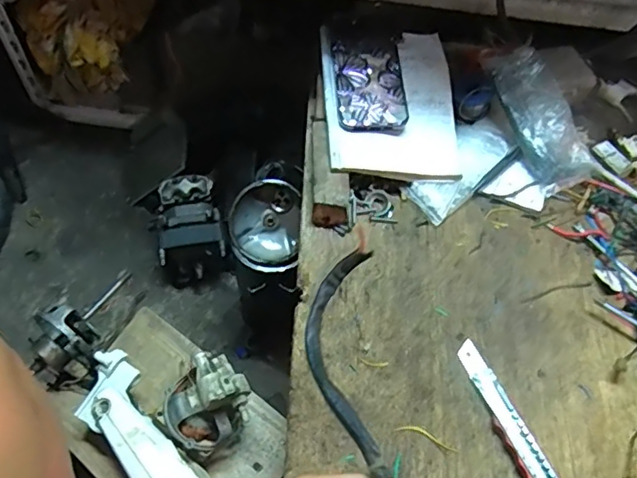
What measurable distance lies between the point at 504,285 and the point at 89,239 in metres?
0.717

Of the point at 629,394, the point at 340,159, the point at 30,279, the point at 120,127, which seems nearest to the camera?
the point at 629,394

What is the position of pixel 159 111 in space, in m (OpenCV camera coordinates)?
(-0.288, -0.230, 0.989)

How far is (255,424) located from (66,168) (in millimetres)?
661

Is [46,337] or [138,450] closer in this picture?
[138,450]

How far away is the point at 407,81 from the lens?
652 millimetres

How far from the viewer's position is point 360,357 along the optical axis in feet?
1.714

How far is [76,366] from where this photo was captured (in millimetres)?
672

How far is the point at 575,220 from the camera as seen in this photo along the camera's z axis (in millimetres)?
626

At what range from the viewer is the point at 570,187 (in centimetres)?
63.9

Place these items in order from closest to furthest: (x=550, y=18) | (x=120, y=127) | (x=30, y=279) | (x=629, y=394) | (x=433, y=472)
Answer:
(x=433, y=472), (x=629, y=394), (x=550, y=18), (x=30, y=279), (x=120, y=127)

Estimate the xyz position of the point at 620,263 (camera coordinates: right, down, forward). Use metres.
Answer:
(0.327, 0.026, 0.589)

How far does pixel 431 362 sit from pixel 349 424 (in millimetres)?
221

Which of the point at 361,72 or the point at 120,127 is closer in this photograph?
the point at 361,72

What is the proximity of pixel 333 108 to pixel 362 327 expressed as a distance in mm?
258

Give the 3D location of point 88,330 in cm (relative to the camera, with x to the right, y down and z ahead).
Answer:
(-27.4, 10.9, 65.0)

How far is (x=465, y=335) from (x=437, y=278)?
68 millimetres

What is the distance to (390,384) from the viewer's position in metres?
0.509

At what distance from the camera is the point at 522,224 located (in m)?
0.620

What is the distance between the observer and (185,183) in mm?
852

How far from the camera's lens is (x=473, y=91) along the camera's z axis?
2.164 ft

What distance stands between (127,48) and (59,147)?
11.08 inches
